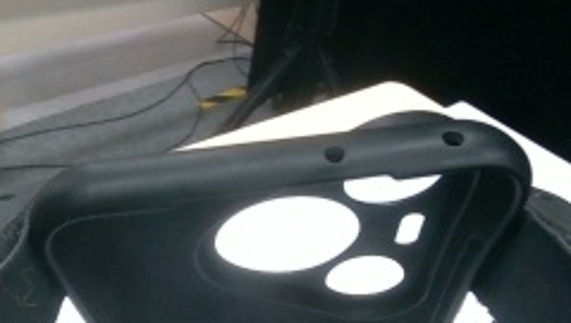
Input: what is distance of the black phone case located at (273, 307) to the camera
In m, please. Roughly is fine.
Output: about 0.10 metres
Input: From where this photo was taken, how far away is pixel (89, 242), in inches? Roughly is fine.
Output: about 3 inches
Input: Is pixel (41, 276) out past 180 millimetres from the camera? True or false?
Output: false
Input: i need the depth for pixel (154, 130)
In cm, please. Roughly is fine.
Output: about 169 centimetres
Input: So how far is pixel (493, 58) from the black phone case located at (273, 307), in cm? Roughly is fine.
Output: about 129 centimetres
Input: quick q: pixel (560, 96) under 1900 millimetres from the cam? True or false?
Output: true
